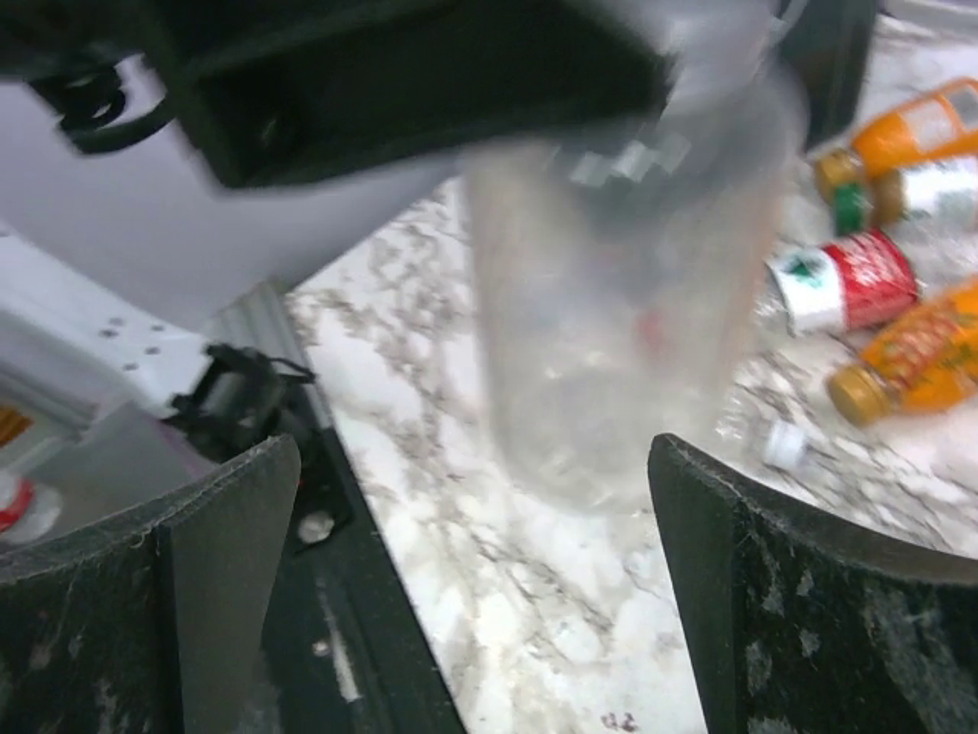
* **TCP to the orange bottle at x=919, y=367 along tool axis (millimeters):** 150
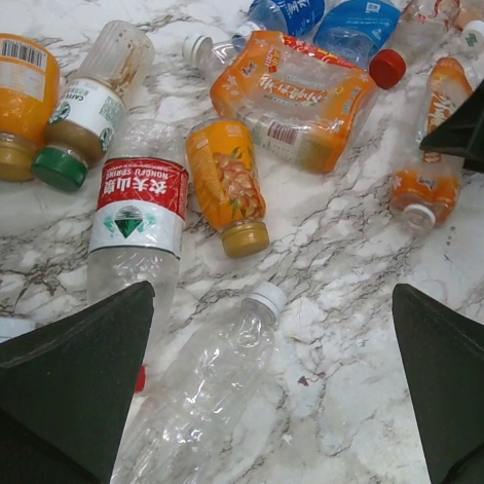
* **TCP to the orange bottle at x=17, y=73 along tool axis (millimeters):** 242
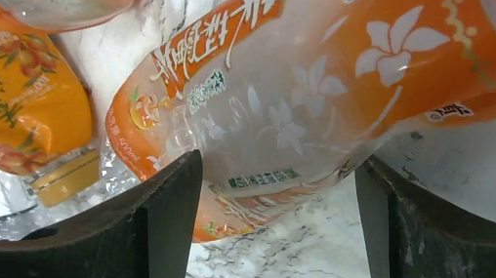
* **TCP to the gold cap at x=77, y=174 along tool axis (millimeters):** 36
